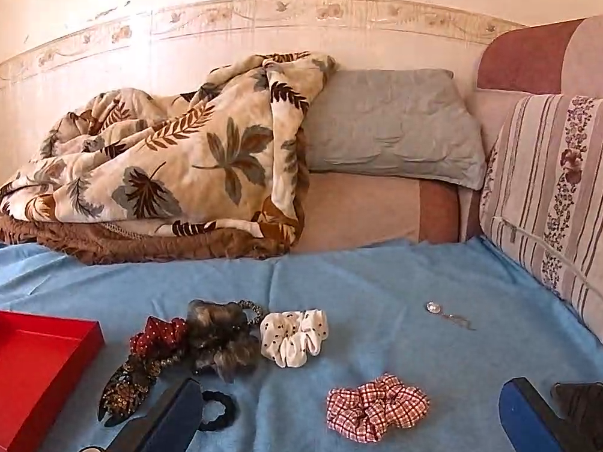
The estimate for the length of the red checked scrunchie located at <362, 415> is 3.8 inches.
